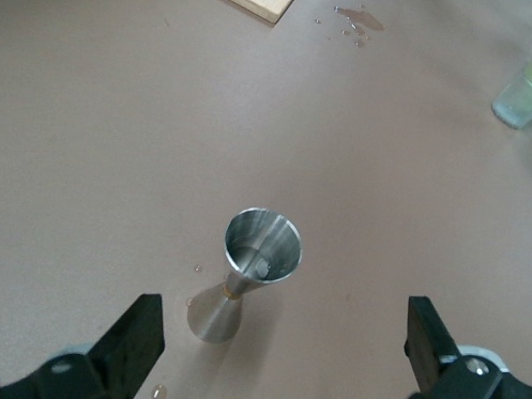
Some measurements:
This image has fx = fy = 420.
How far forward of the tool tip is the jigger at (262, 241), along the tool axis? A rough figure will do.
10 centimetres.
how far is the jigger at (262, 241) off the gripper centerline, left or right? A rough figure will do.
Left: 2 centimetres.
